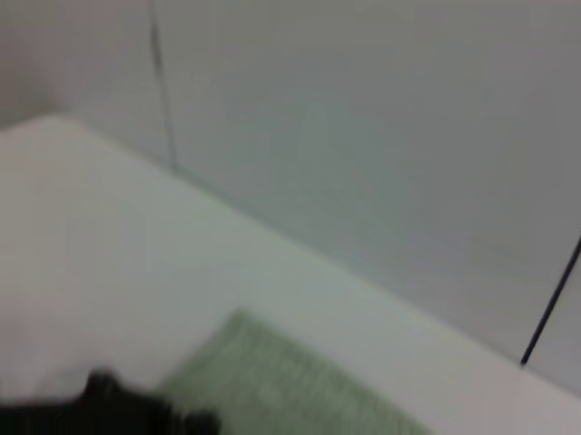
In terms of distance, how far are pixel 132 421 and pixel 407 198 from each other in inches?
9.88

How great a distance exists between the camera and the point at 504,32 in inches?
12.76

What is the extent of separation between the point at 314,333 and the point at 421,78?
208mm

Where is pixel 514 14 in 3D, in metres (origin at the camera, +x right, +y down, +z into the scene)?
(0.124, -0.117, 0.317)

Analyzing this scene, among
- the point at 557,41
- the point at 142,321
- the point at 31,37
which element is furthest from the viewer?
the point at 31,37

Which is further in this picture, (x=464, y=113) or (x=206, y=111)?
(x=206, y=111)

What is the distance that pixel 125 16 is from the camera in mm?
540

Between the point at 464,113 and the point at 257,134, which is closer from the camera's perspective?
the point at 464,113

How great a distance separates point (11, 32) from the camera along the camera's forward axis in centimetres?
68.9

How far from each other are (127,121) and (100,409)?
0.401 meters

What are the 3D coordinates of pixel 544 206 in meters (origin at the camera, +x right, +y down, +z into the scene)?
(0.161, -0.008, 0.361)

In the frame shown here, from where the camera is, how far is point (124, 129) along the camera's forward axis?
25.05 inches

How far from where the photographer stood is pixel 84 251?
0.500m

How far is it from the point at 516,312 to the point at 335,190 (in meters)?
0.172

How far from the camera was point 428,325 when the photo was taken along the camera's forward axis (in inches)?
17.95

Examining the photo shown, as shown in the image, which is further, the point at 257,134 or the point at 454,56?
the point at 257,134

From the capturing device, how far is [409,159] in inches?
16.12

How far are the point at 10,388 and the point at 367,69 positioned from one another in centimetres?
33.5

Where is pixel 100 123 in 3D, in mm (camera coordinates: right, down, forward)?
(-236, -114, 665)

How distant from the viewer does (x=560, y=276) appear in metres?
0.377

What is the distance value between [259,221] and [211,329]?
150mm

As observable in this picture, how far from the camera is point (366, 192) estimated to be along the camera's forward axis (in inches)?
17.78

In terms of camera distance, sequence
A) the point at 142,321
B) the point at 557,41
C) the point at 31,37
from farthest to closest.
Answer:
1. the point at 31,37
2. the point at 142,321
3. the point at 557,41
